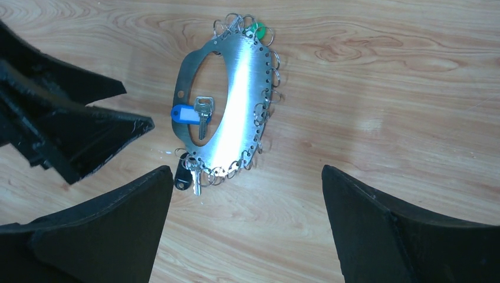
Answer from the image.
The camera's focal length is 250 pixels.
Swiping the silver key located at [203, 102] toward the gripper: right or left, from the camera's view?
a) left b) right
b)
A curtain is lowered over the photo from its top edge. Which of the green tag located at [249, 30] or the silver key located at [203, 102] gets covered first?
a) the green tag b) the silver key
a)
